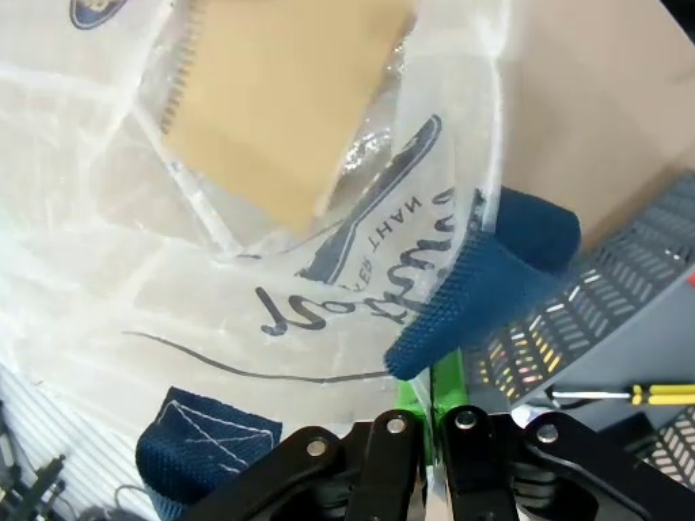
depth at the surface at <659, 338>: 37.7 centimetres
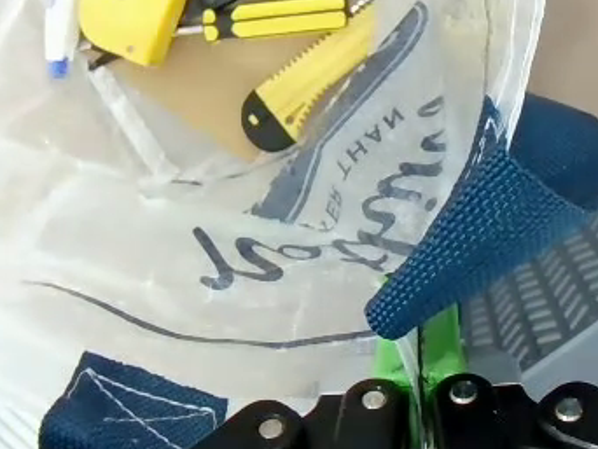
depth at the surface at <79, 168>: 40.6 centimetres
